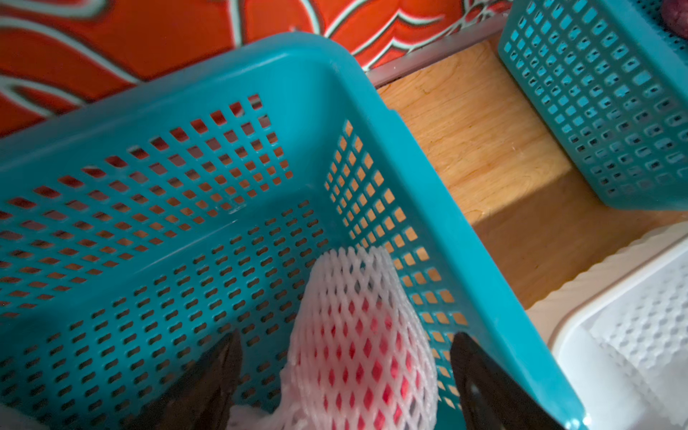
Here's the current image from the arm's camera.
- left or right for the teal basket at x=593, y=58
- right
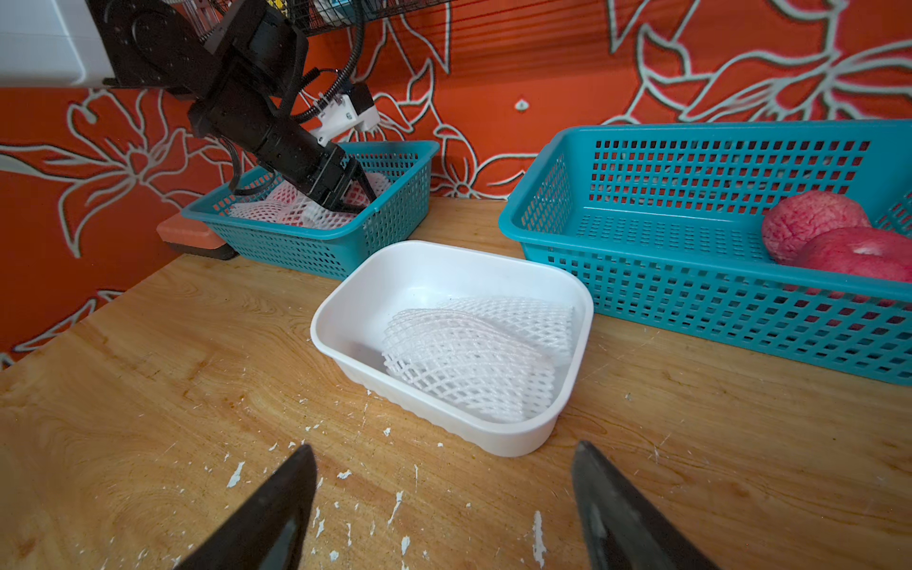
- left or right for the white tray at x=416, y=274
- left
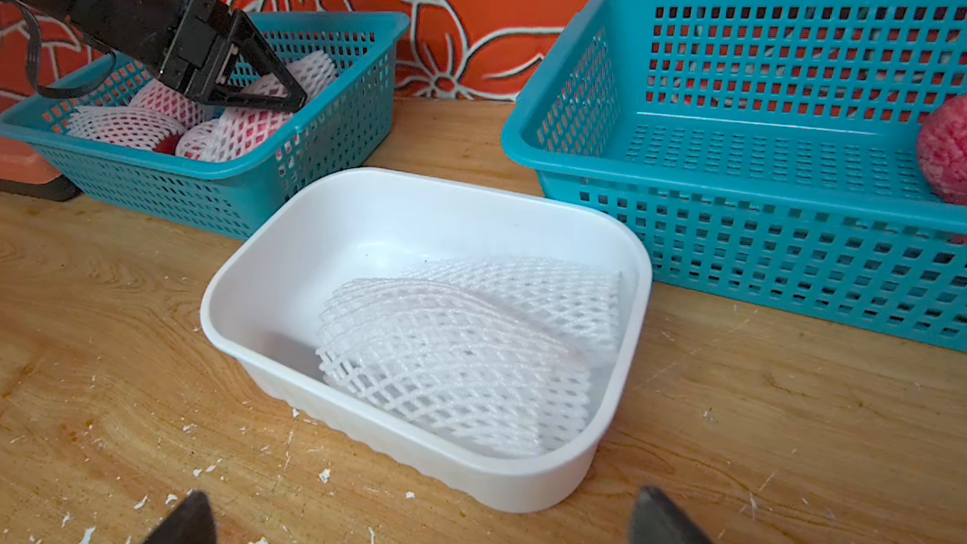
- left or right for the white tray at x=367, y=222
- left
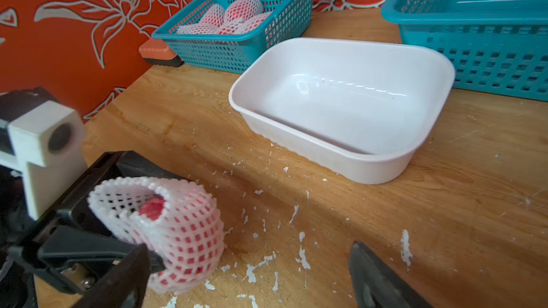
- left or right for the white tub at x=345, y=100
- right
